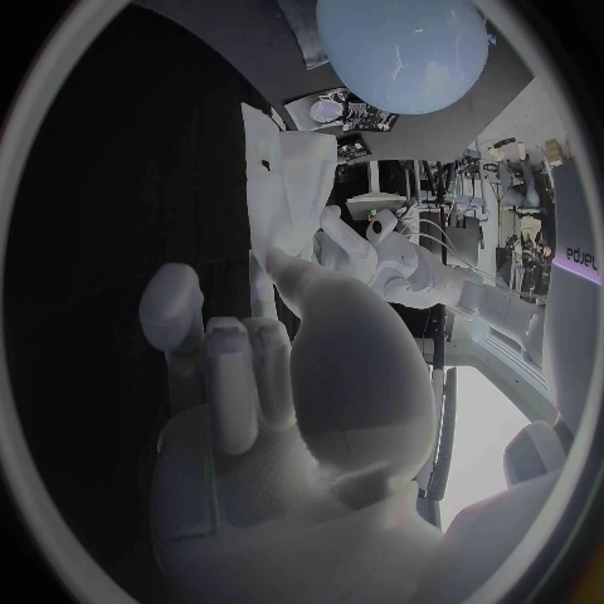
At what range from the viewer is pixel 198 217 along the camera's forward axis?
45.0cm

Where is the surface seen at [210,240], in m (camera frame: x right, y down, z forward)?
(-0.286, -0.160, 0.505)

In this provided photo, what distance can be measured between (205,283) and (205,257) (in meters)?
0.07

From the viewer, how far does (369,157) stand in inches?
21.92

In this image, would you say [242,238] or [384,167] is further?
[384,167]

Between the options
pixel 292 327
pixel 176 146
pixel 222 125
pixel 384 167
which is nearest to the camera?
pixel 176 146

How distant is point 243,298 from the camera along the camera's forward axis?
0.68 m

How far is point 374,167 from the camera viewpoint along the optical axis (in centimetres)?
138.8

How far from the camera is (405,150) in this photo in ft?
1.51

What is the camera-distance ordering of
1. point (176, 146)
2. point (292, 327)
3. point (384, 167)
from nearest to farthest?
point (176, 146) → point (292, 327) → point (384, 167)

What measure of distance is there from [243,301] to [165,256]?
13.94 inches

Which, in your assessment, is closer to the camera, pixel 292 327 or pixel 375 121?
pixel 375 121

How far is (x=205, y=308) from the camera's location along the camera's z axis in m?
0.52

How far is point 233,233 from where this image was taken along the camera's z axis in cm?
60.0

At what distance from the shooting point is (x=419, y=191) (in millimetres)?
1025

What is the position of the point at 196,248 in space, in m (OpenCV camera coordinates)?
(-0.309, -0.131, 0.460)

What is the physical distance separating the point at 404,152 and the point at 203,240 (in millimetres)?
768

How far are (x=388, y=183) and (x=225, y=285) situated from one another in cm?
209.1

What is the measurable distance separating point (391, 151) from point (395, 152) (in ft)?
0.06

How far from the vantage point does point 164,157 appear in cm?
31.0

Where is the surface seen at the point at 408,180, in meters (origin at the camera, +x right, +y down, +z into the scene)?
(1.122, -0.981, 1.336)

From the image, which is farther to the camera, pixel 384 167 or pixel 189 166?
pixel 384 167

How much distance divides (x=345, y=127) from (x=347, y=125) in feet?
0.04
